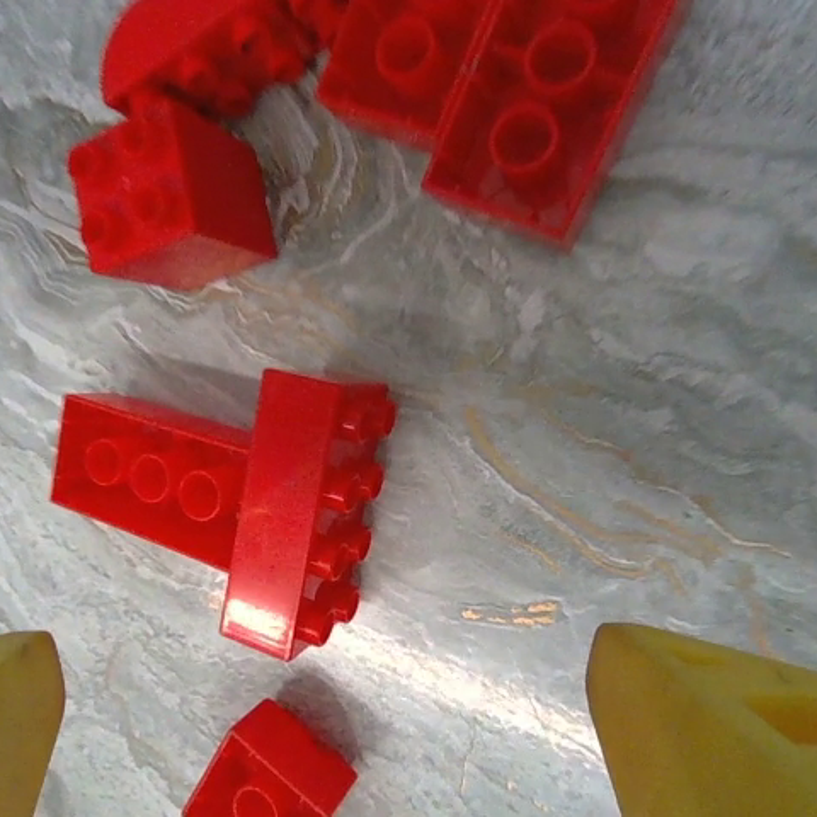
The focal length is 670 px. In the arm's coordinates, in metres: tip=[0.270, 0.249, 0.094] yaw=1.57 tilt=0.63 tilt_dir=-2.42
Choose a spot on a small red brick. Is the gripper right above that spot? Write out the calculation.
Small red brick: at (274, 766)
Where the gripper would land: (461, 557)
Offset right in the image ≈ -0.040 m
Offset up in the image ≈ -0.049 m
Image right, in the arm's axes = (cos(yaw), sin(yaw)) = (cos(1.57), sin(1.57)) = (0.001, 1.000)
Image up, in the arm's axes = (-sin(yaw), cos(yaw)) = (-1.000, 0.001)
Move = offset right * image right + offset up * image up = -0.040 * (0.001, 1.000) + (-0.049) * (-1.000, 0.001) = (0.049, -0.040) m
Target = tip + move = (0.270, 0.249) + (0.049, -0.040) = (0.319, 0.209) m
Distance to move = sqrt(0.049^2 + (-0.040)^2) = 0.063 m
Lined up (within 0.02 m)? 0.063 >= 0.02, so no
